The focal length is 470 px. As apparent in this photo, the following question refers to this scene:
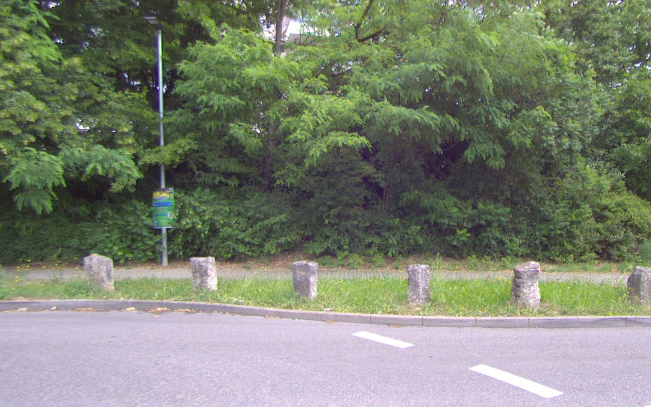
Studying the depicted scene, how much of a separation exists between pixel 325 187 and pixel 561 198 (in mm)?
6862

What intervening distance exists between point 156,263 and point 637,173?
14.3 m

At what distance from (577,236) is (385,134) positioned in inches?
241

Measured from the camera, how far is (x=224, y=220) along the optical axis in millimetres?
13087

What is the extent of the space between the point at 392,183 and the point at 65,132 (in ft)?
26.7

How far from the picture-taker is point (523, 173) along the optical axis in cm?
1283

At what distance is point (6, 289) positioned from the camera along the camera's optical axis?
866 centimetres

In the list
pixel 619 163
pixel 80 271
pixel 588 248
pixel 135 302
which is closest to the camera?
pixel 135 302

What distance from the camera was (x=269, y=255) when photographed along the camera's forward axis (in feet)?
41.8

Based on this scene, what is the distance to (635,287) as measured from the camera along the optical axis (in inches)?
292

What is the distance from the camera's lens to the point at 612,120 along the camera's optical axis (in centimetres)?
1471

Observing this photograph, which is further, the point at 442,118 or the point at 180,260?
the point at 180,260

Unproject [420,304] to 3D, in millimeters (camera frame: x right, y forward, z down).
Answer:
(1514, 7228, 1538)

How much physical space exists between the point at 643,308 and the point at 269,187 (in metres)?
12.1

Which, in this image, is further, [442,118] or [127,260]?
[127,260]

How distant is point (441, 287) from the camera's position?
7845 mm

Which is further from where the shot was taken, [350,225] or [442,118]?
[350,225]

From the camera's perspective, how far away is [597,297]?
289 inches

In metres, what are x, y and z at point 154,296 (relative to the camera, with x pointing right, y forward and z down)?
(-2.95, 8.30, 1.55)

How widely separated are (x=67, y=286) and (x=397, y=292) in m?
5.91

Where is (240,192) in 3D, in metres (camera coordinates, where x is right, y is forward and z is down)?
(-2.49, 14.16, -0.31)

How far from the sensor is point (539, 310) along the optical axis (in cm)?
671

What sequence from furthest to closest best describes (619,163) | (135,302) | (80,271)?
(619,163)
(80,271)
(135,302)
